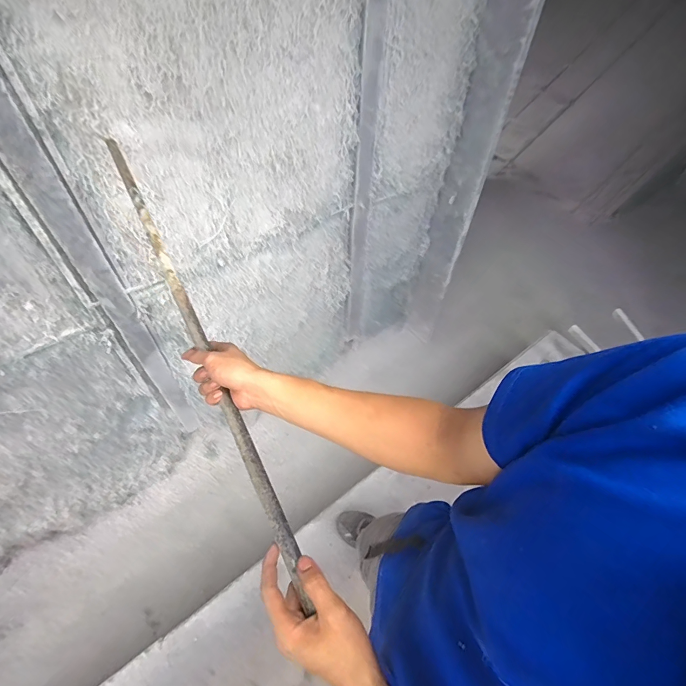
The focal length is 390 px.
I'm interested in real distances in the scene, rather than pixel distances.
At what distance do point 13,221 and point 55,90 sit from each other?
1.158 feet

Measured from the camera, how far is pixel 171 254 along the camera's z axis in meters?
1.381

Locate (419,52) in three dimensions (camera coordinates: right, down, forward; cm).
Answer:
(30.0, -113.4, 151.4)

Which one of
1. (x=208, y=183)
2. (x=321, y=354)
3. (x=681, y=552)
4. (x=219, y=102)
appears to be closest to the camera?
(x=681, y=552)

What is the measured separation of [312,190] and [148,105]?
0.668m

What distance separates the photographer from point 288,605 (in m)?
0.412

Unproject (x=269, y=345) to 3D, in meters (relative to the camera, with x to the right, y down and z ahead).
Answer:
(-0.392, 0.013, 2.079)

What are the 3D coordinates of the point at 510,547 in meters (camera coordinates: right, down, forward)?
(0.111, 0.136, 0.257)

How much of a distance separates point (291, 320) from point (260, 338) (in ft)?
0.626

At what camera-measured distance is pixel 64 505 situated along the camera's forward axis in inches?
72.54

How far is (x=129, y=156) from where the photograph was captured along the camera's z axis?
1.101m

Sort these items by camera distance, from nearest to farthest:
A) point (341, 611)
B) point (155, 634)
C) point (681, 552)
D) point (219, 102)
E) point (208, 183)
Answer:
point (681, 552) → point (341, 611) → point (219, 102) → point (208, 183) → point (155, 634)

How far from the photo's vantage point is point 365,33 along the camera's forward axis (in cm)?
131.5

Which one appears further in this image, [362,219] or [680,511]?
[362,219]

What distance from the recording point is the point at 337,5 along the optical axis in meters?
1.197

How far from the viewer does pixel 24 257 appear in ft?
3.547

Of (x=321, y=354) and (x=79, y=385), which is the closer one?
(x=79, y=385)

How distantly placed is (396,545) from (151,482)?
75.73 inches

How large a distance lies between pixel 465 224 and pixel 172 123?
58.48 inches

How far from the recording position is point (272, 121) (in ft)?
4.306

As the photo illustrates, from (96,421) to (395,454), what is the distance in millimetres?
1693

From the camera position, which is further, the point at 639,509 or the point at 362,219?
the point at 362,219

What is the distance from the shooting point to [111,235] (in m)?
1.189
